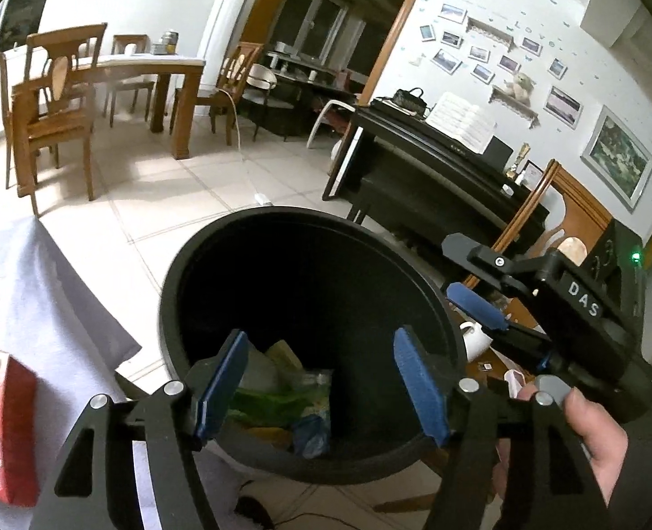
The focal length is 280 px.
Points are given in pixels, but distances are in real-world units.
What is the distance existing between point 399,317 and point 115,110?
3.583 meters

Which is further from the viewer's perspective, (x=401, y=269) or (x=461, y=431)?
(x=401, y=269)

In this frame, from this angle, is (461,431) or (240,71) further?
(240,71)

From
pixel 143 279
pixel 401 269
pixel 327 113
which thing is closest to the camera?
pixel 401 269

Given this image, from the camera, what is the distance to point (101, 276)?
896 mm

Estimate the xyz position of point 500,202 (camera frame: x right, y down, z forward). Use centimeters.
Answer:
(95.7, -33.9, 127.2)

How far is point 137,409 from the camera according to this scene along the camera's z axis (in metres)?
0.068

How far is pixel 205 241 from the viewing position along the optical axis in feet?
0.737

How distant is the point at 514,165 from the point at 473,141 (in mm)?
321

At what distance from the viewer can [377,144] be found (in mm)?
1908

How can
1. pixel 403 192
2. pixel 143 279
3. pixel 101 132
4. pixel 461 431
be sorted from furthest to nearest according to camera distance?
pixel 101 132 → pixel 403 192 → pixel 143 279 → pixel 461 431

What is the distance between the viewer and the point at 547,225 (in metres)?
1.373

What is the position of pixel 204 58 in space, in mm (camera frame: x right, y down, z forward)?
(-1413, -2428, 2349)

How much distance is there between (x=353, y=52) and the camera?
13.300 feet

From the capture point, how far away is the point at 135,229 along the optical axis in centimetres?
116.1

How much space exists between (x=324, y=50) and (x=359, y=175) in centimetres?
368.0

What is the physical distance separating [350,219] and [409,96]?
0.973 m

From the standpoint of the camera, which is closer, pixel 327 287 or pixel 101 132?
pixel 327 287

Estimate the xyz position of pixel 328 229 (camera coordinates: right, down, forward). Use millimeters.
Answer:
(3, -43, 328)

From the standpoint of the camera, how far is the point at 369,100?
203.2 cm

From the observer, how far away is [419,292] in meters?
0.314

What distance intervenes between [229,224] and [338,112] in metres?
3.070

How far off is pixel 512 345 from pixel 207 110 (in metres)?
3.424
